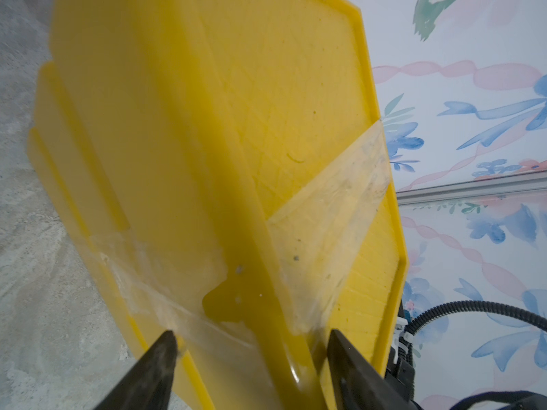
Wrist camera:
Q1. Between point [329, 120] and point [463, 139], which is nearer the lens?
A1. Point [329, 120].

Q2. What depth does the camera see point [481, 91] at? No need to be exact.
A2. 38cm.

Q3. Would point [384, 40] be more than 60cm from the camera in this shot? Reply YES or NO.
A3. NO.

